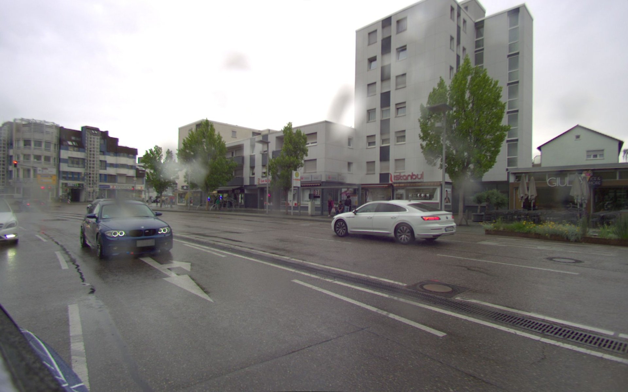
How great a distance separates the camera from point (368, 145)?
35700 mm

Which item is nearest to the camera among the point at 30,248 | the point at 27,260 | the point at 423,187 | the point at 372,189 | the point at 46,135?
the point at 27,260

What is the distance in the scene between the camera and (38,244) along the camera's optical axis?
10.6 m

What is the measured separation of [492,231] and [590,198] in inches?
553

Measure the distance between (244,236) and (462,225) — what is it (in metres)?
8.19

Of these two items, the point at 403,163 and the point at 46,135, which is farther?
the point at 46,135

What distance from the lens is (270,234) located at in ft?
46.1

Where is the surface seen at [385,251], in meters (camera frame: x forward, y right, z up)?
(10.19, 2.39, -1.72)

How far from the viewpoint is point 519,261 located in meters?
7.83

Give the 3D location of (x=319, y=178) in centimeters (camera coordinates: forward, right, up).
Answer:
(3325, 108, 160)

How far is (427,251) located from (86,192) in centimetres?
8592

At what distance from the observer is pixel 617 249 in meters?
9.78

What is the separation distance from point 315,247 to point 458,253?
4163 millimetres

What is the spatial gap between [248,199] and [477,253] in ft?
122

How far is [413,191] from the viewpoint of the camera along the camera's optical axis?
35.7 meters

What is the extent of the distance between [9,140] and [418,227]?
100 metres

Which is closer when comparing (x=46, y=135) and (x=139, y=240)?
(x=139, y=240)

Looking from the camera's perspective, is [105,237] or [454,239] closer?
[105,237]

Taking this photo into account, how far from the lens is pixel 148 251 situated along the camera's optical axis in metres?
8.80

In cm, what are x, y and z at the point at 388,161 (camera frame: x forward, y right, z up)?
(3371, 823, 336)

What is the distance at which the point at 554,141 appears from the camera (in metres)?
50.6

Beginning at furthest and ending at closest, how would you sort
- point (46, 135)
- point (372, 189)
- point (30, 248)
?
point (46, 135) → point (372, 189) → point (30, 248)

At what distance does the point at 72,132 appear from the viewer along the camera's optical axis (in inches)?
3128
